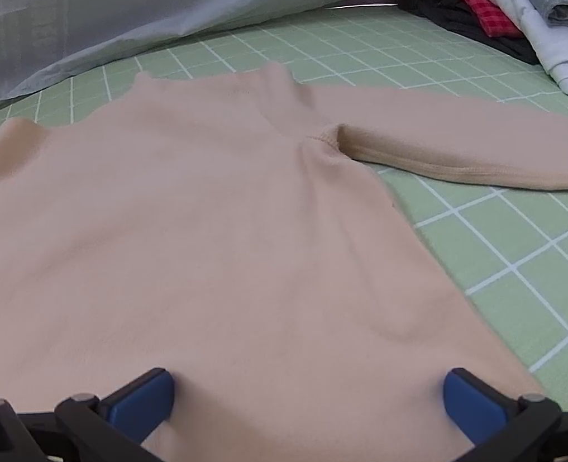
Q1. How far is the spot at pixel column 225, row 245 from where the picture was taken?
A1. About 20.2 centimeters

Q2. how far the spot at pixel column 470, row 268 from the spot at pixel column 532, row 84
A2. About 30.0 centimeters

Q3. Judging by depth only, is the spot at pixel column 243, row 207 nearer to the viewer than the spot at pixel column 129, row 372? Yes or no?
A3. No

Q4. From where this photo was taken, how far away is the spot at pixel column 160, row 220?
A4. About 21.6 centimeters

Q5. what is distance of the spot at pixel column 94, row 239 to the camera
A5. About 20.8 centimeters

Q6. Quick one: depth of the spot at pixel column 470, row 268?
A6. About 18.9 centimeters

